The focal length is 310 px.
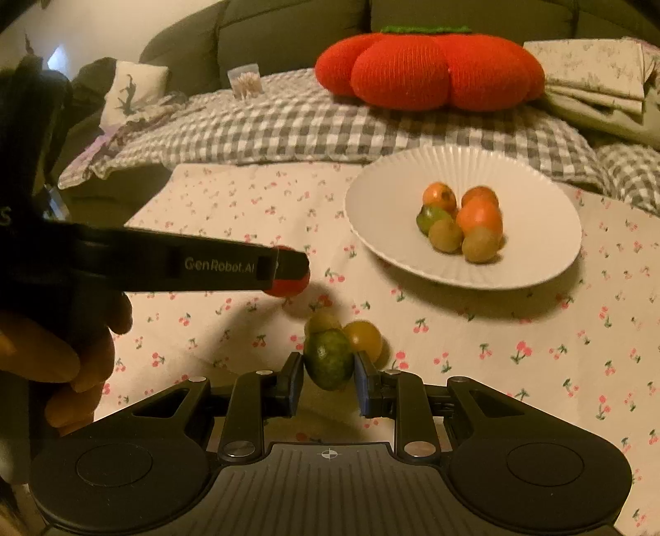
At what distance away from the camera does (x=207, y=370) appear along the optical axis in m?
0.21

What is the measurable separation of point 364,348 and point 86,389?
15.5cm

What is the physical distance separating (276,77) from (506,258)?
819 mm

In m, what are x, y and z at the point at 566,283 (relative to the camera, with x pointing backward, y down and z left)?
(-0.205, -0.002, -0.199)

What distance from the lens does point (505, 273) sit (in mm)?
191

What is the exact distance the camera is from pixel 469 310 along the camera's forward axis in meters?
0.21

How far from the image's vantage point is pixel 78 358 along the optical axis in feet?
0.30

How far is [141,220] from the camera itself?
1.340 feet

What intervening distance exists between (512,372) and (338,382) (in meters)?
0.12

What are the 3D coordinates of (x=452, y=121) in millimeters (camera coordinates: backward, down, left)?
(-340, -215, -158)

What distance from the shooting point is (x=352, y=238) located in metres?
0.28

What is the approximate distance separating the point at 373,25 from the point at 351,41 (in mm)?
511

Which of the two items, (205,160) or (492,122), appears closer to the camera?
(492,122)

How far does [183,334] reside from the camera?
243 millimetres

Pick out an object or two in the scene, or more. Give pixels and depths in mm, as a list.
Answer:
- green fruit (329,359): 131 mm
- yellow fruit (365,339): 188 mm

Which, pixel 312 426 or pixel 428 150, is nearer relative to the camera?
pixel 312 426

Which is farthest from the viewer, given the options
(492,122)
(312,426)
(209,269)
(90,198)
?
(90,198)

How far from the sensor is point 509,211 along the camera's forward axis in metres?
0.26
